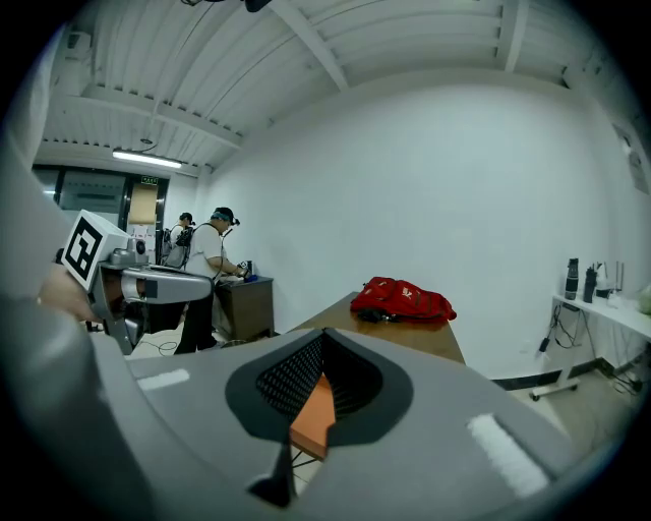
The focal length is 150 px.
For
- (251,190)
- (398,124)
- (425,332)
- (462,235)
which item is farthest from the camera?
(251,190)

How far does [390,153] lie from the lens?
3.032 ft

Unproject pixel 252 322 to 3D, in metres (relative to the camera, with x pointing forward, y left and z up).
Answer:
(1.343, 0.717, -0.635)

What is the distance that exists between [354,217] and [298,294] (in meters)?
0.835

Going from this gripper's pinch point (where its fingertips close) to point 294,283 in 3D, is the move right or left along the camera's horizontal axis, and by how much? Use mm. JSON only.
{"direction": "left", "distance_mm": 291}

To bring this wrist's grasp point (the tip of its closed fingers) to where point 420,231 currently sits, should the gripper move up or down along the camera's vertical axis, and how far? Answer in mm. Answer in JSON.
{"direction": "up", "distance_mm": 211}

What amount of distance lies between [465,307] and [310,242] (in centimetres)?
121.4

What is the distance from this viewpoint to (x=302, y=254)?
1.332 meters

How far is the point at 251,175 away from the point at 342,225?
1442 mm

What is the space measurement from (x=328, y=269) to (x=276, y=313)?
822 millimetres

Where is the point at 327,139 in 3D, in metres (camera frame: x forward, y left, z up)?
(1.165, -0.003, 1.029)

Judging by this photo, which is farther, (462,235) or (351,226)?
(351,226)

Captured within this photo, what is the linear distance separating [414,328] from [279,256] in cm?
128.2

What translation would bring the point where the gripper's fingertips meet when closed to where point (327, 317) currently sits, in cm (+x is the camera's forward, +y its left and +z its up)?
(56.4, -0.9, -22.6)

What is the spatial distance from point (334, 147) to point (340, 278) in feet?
3.574

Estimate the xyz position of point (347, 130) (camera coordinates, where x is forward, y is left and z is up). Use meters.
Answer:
(1.070, -0.173, 1.053)

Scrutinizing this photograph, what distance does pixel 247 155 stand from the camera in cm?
177.3

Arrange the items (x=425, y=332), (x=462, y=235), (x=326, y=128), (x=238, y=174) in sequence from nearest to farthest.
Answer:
(x=425, y=332), (x=462, y=235), (x=326, y=128), (x=238, y=174)

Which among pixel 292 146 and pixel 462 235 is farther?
pixel 292 146

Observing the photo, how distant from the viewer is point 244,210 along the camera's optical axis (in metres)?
1.770

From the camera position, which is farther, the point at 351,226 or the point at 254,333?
the point at 254,333

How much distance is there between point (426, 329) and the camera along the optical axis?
508 millimetres

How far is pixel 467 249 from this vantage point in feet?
2.395

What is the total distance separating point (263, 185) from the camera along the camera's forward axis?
5.174 feet

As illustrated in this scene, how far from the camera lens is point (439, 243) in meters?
0.814

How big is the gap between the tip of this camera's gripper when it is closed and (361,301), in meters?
0.666

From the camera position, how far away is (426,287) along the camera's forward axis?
0.859 metres
